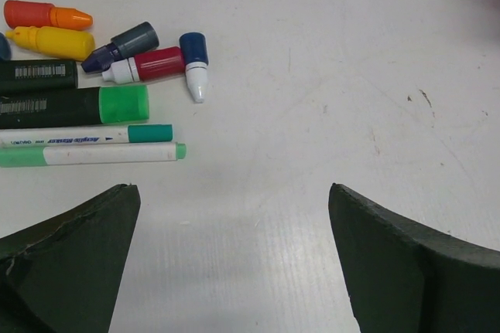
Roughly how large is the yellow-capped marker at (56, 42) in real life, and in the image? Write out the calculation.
Physical size ≈ 6.3 cm
Endpoints: (5, 34), (94, 48)
Size in pixels = √((94 − 5)² + (48 − 34)²) = 90 px
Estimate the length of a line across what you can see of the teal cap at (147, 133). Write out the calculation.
Physical size ≈ 3.0 cm
Endpoints: (128, 133), (172, 133)
Size in pixels = 172 − 128 = 44 px
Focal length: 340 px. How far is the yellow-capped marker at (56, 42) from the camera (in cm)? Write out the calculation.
Depth = focal length × physical size / size in pixels = 340 × 6.3 / 90 = 23.8 cm
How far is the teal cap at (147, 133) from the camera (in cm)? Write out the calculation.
Depth = focal length × physical size / size in pixels = 340 × 3.0 / 44 = 23.2 cm
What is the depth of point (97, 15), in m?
0.268
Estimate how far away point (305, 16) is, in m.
0.298
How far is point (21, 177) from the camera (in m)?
0.219
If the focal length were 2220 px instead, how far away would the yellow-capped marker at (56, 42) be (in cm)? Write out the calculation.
Depth = focal length × physical size / size in pixels = 2220 × 6.3 / 90 = 155.4 cm
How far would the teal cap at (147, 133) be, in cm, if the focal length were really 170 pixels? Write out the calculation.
Depth = focal length × physical size / size in pixels = 170 × 3.0 / 44 = 11.6 cm
